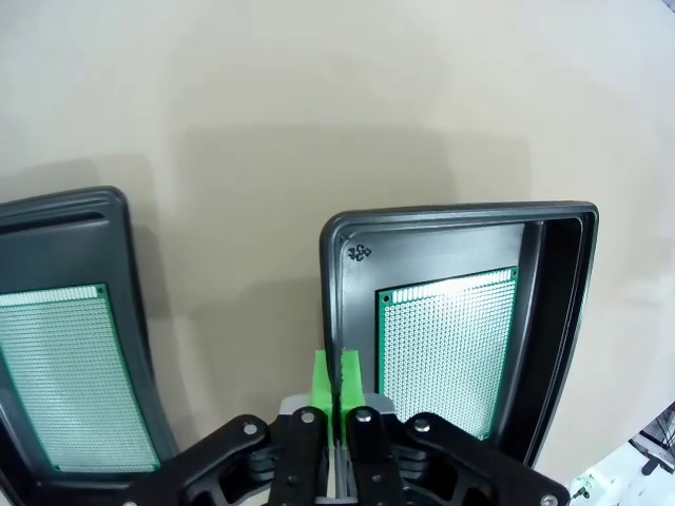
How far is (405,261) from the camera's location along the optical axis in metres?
0.150

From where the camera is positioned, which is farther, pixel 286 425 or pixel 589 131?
pixel 589 131

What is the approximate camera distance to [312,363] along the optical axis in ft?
0.669

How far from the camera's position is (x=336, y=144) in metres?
0.182

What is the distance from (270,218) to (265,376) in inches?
3.37

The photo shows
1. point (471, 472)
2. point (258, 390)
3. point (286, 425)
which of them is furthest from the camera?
point (258, 390)

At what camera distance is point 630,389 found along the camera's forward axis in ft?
1.125

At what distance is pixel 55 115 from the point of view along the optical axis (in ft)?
0.446

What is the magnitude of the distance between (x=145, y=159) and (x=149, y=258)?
47 millimetres

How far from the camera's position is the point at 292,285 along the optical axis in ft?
0.625

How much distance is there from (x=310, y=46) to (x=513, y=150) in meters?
0.137

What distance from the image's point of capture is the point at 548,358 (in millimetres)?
165

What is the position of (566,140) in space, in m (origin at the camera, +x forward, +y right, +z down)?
(0.226, 0.163, -0.083)

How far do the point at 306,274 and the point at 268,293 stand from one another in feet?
0.070

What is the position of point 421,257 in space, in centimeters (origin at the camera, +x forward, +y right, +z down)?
(15.1, 3.4, 0.0)

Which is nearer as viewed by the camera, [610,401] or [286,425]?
[286,425]

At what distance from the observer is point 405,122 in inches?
7.45

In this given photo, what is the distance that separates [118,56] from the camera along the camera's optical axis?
0.140 meters

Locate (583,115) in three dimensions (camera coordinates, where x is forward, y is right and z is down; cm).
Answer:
(22.7, 18.5, -10.6)

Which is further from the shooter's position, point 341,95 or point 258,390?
point 258,390

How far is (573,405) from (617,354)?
0.249 feet

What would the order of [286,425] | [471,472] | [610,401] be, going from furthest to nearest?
[610,401]
[286,425]
[471,472]

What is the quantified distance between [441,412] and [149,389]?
0.501 feet
